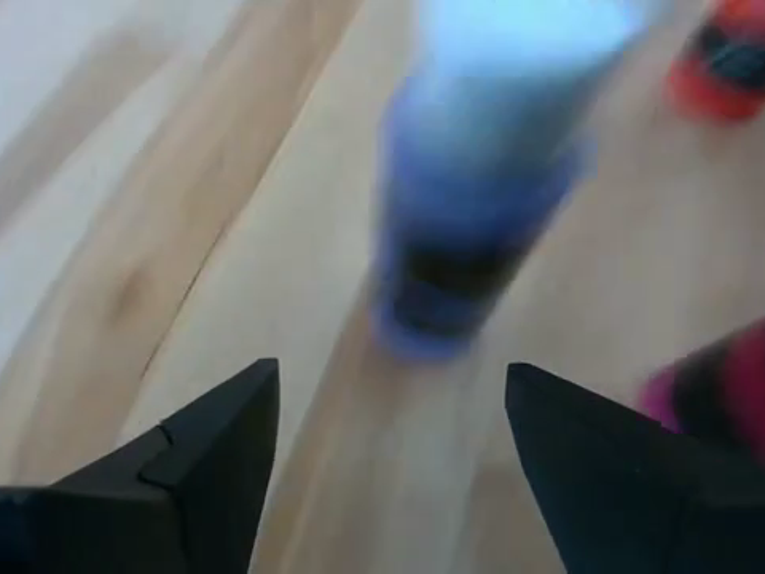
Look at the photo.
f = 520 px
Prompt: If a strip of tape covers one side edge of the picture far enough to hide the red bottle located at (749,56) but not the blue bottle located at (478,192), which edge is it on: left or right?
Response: right

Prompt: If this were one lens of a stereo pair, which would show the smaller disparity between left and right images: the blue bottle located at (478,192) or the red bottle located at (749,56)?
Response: the red bottle

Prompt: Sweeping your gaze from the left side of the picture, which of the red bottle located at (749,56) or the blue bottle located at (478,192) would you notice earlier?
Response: the blue bottle

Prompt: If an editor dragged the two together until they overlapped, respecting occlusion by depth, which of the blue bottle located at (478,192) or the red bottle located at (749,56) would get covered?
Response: the red bottle

